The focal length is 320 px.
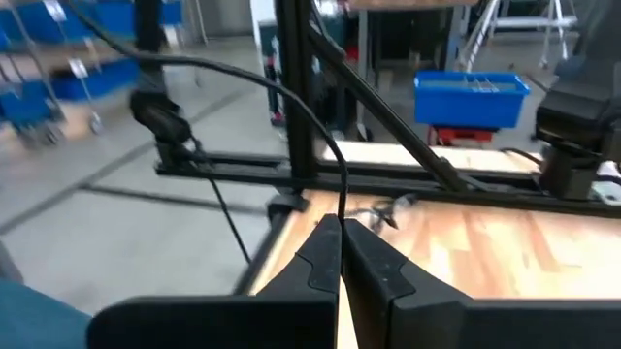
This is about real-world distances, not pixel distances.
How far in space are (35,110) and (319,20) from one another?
125.86 inches

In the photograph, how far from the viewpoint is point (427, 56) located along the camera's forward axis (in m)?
2.91

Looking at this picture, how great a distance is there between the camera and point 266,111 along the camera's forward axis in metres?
3.17

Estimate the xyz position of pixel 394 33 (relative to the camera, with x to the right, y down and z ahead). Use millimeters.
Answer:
(769, -1331, 2906)

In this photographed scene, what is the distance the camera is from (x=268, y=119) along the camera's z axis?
293.5 centimetres

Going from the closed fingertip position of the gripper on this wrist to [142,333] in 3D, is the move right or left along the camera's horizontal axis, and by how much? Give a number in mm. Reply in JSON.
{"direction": "left", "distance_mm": 30}

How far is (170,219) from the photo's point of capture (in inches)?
67.26

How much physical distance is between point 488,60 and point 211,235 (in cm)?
398.4

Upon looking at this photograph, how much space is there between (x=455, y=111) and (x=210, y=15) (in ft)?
17.11

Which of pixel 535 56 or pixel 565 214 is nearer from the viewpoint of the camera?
pixel 565 214

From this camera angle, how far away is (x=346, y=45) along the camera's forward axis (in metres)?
2.20

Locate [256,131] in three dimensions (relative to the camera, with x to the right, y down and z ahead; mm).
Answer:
(-476, -389, 2713)

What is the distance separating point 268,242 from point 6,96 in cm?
312.2

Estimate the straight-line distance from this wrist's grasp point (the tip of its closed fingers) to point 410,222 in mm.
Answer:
327

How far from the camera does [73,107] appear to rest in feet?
9.47

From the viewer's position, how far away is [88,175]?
220.9cm

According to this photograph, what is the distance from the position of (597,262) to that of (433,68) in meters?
2.74

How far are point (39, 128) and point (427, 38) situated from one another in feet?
11.58

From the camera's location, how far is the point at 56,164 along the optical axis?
240.0 cm

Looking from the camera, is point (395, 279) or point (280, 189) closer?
point (395, 279)

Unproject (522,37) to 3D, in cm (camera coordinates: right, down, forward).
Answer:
(287.7, -190.1, 424.1)

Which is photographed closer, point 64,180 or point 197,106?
point 64,180

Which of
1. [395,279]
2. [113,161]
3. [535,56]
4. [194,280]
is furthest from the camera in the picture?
[535,56]

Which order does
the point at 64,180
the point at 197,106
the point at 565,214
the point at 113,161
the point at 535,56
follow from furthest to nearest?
1. the point at 535,56
2. the point at 197,106
3. the point at 113,161
4. the point at 64,180
5. the point at 565,214

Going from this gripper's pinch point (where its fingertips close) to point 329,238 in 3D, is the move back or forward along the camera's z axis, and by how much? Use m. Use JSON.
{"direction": "back", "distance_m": 0.024}

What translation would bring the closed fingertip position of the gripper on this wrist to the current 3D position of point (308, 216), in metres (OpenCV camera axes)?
(-0.016, 0.037, 0.327)

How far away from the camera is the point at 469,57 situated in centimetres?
367.3
